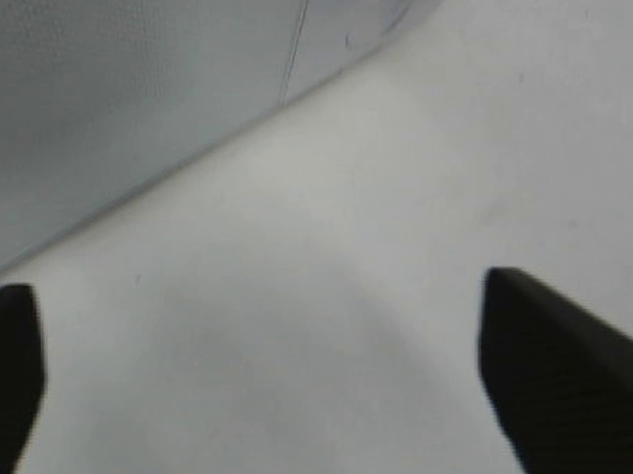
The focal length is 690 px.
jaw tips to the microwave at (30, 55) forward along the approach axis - 6 cm
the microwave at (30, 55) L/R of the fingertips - Left
